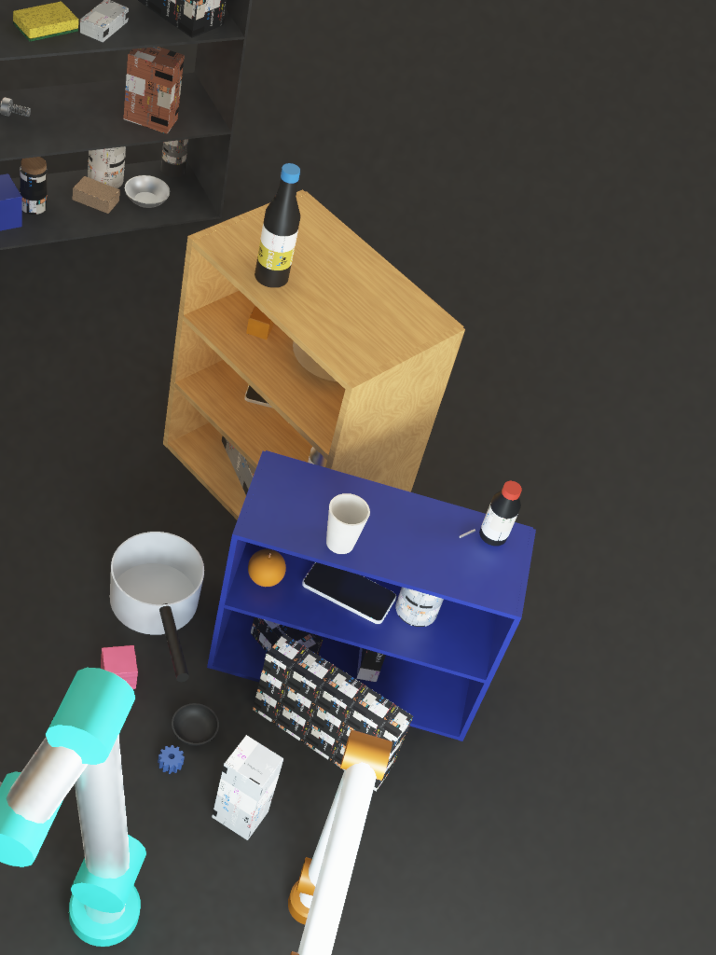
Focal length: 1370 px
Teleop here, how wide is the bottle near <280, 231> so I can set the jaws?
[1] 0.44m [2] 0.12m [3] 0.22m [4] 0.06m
4

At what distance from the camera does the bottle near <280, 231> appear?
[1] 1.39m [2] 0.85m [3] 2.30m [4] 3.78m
3

